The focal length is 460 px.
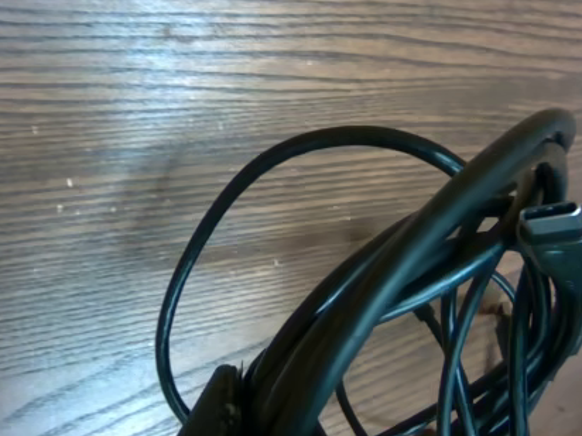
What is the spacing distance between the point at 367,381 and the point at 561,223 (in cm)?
19.6

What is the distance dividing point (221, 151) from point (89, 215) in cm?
6.0

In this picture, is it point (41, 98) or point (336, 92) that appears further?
point (336, 92)

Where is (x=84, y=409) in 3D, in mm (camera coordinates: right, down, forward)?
(-93, 86, 196)

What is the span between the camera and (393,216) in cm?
24.3

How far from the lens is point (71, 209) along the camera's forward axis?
176 mm

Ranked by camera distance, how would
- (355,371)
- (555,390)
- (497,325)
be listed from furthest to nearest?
(555,390)
(497,325)
(355,371)

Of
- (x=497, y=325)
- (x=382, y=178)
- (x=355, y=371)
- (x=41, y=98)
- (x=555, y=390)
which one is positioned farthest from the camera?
(x=555, y=390)

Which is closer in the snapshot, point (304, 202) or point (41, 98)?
point (41, 98)

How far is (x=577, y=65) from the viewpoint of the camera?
273mm

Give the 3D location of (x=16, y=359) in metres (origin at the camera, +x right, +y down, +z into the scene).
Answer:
(-0.113, 0.058, 0.179)

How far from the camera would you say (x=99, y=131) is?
0.174 meters

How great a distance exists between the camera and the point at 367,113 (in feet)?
0.730

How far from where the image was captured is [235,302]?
216 millimetres

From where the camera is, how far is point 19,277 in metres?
0.173

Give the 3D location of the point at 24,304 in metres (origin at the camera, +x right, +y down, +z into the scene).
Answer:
(-0.107, 0.035, 0.176)

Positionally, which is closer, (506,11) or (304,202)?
(304,202)

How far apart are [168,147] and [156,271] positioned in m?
0.054

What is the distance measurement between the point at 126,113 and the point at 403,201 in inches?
5.63

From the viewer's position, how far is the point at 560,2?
25.7 cm

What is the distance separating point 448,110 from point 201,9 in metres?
0.134

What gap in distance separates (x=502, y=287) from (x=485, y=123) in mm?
99

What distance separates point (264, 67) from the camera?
0.643ft
